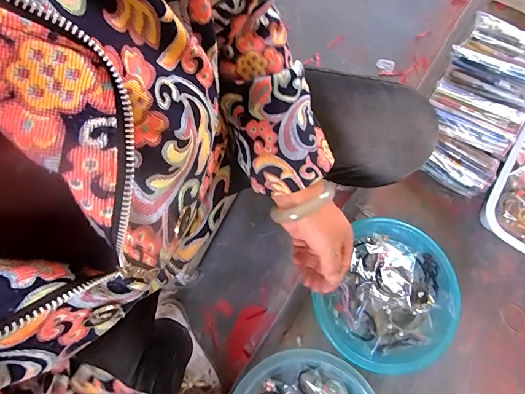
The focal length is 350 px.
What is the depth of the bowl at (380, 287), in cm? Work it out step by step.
Endpoints: (385, 217), (385, 375)
Real span ≈ 26.2 cm
Span in pixels = 375 - 217 = 158 px
Depth = focal length × real span / span in pixels = 350 × 26.2 / 158 = 58.0 cm
